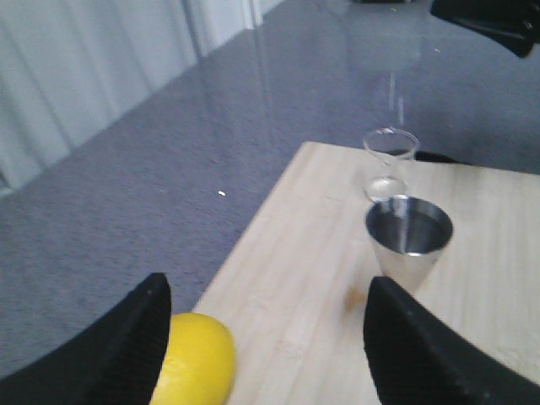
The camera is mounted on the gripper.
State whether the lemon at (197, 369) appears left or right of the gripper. Left.
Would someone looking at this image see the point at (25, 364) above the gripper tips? Nope.
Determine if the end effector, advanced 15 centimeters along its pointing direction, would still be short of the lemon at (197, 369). Nope.
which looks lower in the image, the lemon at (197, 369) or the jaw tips The lemon at (197, 369).
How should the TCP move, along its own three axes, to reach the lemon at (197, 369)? Left: 4.0 centimeters / down: 11.3 centimeters / forward: 9.4 centimeters.
